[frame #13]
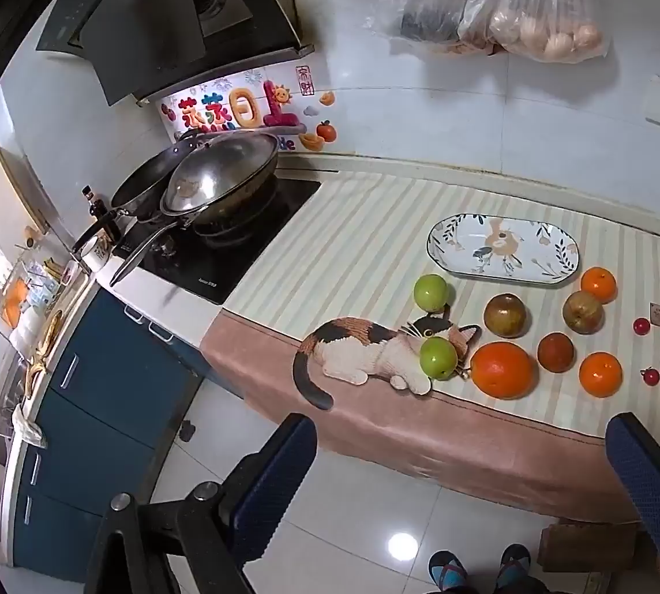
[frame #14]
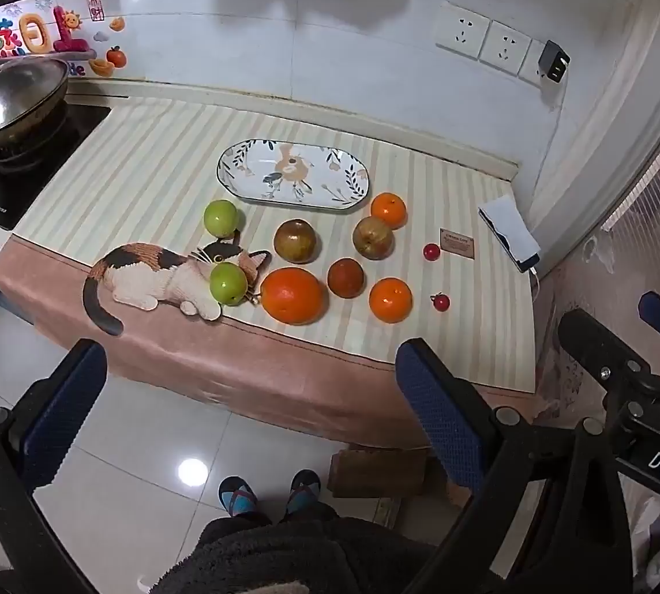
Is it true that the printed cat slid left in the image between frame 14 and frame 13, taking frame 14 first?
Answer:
no
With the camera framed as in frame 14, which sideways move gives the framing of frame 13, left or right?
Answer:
left
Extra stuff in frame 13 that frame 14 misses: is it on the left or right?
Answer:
left
